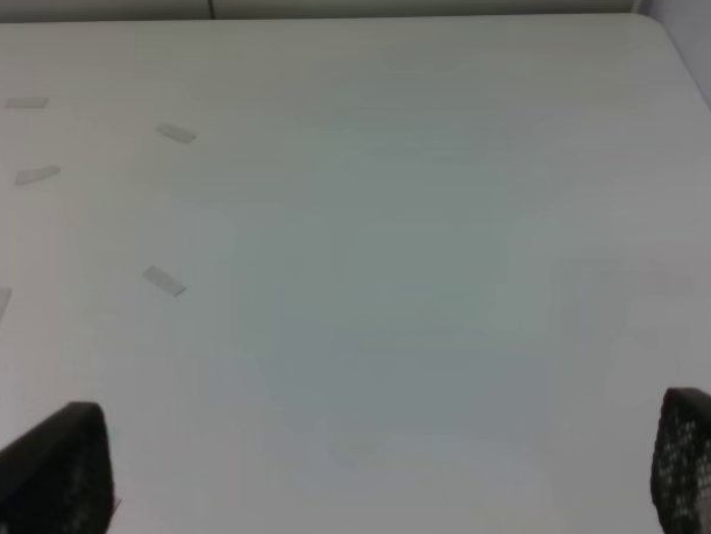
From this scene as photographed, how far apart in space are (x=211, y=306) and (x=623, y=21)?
0.488 meters

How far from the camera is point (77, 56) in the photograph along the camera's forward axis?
632 mm

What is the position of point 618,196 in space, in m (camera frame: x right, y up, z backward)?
(0.195, 0.053, -0.526)

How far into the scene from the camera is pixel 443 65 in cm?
62.9

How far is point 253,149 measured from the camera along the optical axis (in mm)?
555

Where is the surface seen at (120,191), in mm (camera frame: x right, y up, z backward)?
(-172, 56, -525)

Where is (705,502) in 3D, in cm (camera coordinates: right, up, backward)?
(5.5, -3.7, -11.3)

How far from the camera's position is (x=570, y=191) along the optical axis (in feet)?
1.736

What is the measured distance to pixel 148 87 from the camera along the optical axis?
604mm

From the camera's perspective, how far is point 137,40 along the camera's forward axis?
650 mm

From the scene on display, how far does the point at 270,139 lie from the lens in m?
0.563

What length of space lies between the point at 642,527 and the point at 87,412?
337 millimetres

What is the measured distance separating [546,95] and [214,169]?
0.935 ft

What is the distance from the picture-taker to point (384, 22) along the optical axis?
672 mm

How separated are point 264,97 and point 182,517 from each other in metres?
0.354

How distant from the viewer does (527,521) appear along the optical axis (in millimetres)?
371

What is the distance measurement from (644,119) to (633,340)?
0.745ft

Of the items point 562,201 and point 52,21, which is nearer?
point 562,201

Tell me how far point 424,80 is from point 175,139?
21.7 centimetres

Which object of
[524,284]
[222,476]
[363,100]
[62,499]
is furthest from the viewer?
[363,100]

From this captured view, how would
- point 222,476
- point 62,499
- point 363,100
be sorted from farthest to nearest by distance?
point 363,100 → point 222,476 → point 62,499

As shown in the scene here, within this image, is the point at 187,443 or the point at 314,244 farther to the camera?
the point at 314,244

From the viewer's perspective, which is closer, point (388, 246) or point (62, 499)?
point (62, 499)
